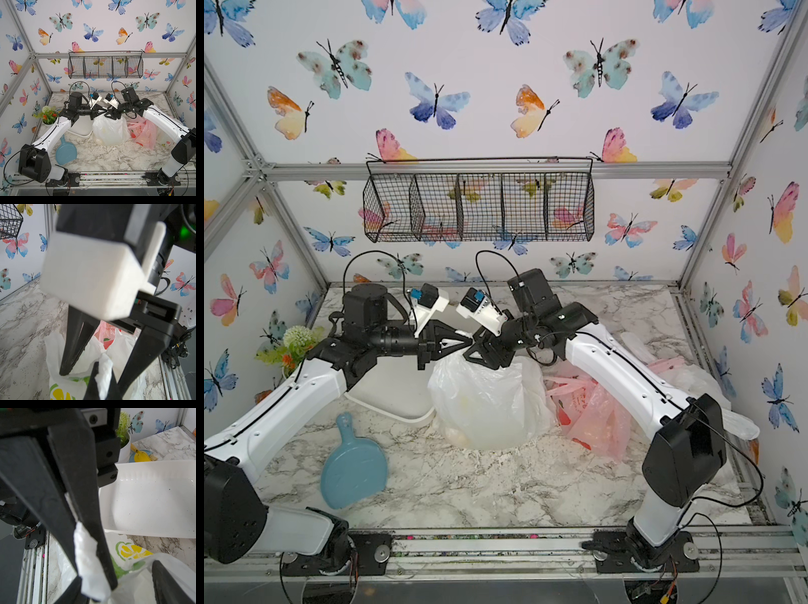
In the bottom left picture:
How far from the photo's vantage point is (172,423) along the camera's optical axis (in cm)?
53.2

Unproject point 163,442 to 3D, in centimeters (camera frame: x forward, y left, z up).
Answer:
(47.8, -32.0, 29.1)

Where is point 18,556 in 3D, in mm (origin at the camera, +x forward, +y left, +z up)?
(459, 275, -166)

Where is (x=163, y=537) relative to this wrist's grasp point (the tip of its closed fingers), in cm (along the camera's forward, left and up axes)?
(21.2, -18.2, -4.2)

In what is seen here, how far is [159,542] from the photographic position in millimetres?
303

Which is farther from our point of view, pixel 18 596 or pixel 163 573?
pixel 18 596

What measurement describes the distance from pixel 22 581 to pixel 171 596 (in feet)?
1.569

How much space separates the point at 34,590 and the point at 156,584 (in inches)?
16.65

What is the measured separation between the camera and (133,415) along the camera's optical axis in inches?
19.80

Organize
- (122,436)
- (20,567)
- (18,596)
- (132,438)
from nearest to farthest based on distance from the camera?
(122,436), (18,596), (20,567), (132,438)

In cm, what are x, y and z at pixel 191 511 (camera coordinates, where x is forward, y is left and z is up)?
(30.2, -30.3, -1.7)

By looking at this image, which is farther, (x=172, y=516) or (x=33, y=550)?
(x=33, y=550)

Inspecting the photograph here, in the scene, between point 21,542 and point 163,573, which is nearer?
point 163,573

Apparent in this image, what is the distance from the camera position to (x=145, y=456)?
0.444 m

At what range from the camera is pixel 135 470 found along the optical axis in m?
0.398

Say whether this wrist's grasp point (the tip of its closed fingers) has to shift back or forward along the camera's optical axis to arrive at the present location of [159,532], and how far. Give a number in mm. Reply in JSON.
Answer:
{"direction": "forward", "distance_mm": 221}

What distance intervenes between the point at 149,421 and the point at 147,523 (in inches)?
20.02

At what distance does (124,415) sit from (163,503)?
311 mm

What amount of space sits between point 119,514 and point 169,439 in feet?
1.439

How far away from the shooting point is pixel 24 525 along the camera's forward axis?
45.5cm

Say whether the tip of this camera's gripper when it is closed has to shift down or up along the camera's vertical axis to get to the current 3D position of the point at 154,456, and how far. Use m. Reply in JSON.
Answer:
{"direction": "up", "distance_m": 0.262}

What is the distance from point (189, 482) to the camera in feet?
1.122

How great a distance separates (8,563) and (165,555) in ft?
1.770

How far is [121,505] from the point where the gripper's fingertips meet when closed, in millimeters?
318

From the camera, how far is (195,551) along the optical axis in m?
0.261

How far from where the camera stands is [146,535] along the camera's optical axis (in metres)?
0.266

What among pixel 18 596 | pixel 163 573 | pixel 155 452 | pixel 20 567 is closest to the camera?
pixel 163 573
